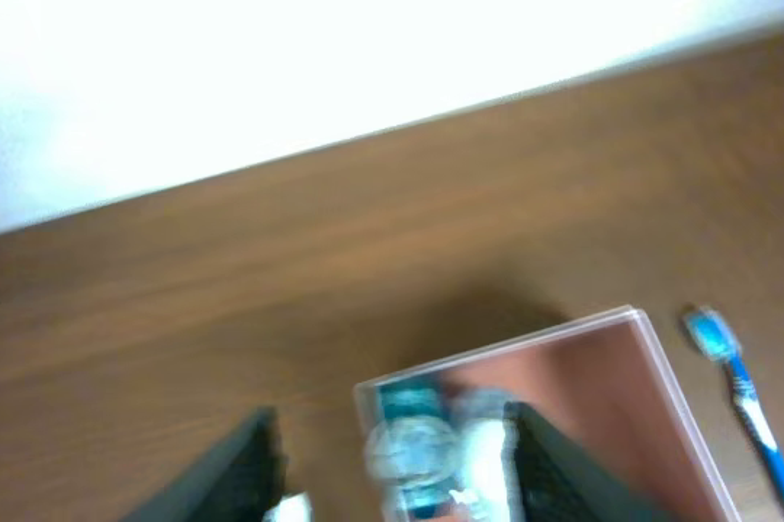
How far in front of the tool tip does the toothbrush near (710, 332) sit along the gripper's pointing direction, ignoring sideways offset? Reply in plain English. About 0.253 m, forward only.
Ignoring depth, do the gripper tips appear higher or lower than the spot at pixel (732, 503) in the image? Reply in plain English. In the image, the gripper tips appear higher than the spot at pixel (732, 503).
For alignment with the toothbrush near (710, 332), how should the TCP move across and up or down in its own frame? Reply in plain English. Move the gripper 0.260 m right and 0.151 m down.
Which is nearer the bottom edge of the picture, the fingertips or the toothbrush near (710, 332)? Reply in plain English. The fingertips are nearer the bottom of the picture than the toothbrush near (710, 332).
